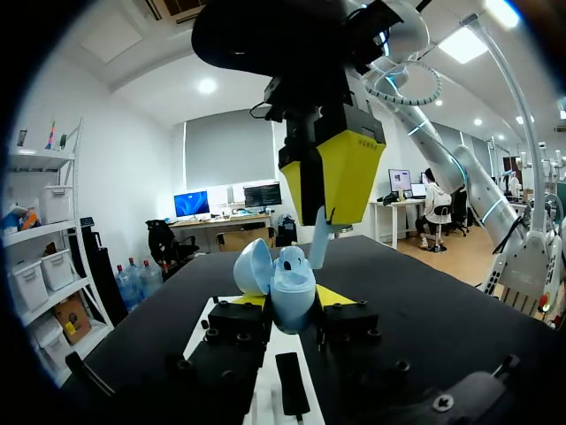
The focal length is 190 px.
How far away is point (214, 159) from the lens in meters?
2.71

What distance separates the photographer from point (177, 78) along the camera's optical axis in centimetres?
144.5

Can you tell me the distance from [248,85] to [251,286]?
269.8 cm

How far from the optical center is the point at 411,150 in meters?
2.73

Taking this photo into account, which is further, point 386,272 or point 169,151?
point 169,151

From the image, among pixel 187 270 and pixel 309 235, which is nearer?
pixel 187 270

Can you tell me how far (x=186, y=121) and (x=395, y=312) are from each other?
11.872 feet

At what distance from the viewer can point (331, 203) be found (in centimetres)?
7.5

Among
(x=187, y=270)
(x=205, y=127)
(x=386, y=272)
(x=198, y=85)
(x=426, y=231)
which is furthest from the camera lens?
(x=205, y=127)

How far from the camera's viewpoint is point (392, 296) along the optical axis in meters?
0.28

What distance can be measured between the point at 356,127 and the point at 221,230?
8.787 ft

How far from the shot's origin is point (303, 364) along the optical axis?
161 mm

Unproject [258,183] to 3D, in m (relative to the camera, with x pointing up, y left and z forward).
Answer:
(0.496, 0.507, 2.796)

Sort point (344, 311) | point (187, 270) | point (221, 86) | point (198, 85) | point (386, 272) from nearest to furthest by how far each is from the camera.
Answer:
1. point (344, 311)
2. point (386, 272)
3. point (187, 270)
4. point (198, 85)
5. point (221, 86)

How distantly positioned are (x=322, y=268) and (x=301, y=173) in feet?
1.28

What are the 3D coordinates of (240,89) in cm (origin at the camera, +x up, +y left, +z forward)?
(175.5, 71.9, 208.9)

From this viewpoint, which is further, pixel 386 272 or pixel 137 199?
pixel 137 199

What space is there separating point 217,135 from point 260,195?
1.27 meters

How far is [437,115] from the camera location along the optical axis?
8.485 feet

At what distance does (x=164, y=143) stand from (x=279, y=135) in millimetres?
1980

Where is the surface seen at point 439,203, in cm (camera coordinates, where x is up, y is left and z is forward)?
(17.8, -203.4, 196.3)

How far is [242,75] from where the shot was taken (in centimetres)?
178.4

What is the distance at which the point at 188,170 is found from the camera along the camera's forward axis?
2.68 metres
